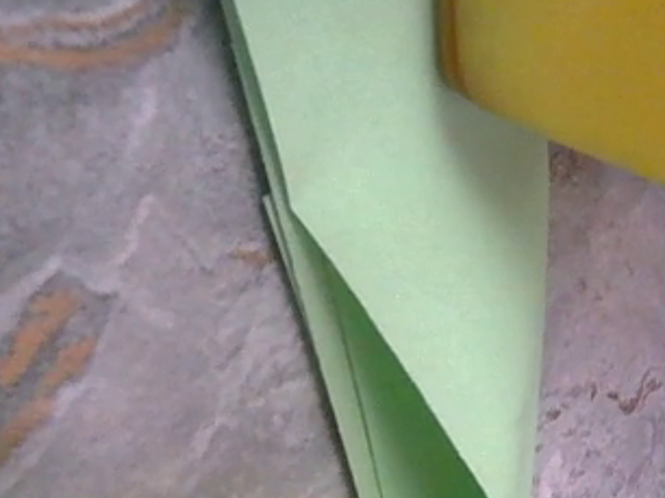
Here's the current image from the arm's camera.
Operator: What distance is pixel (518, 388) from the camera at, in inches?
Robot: It's about 3.6 in away.
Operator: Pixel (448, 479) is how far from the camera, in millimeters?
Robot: Close to 84 mm.
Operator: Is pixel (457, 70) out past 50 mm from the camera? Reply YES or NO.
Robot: YES.
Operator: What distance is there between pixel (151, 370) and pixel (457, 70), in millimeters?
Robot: About 36 mm, straight-line.
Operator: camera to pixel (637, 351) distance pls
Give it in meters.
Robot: It's 0.115 m away.
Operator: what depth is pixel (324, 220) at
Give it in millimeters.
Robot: Depth: 70 mm.
